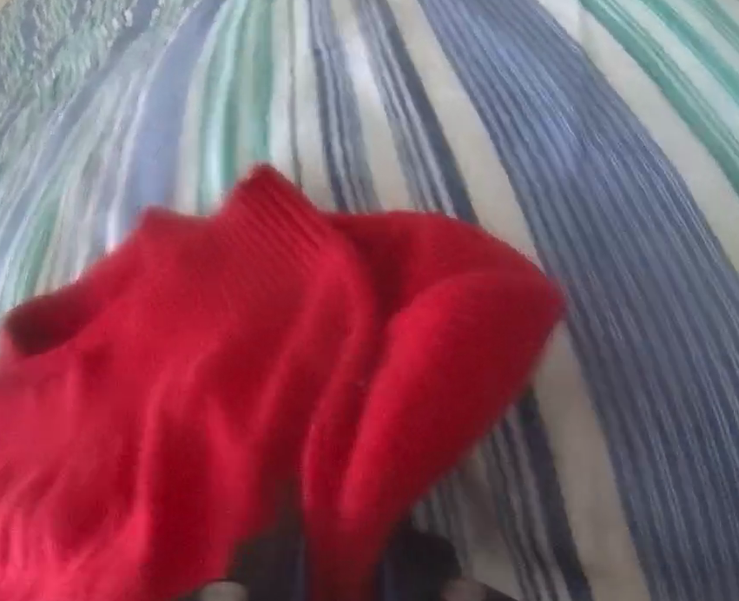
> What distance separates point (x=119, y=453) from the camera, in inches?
Close to 6.8 in.
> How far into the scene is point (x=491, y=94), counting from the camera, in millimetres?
It's roughly 186 mm from the lens.
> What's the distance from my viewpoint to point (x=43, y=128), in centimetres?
Somewhere near 56.1 cm.
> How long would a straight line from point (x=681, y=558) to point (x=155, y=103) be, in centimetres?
Just about 39.0 cm.
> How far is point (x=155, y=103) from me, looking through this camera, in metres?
About 0.344 m.
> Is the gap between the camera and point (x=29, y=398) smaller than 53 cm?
Yes
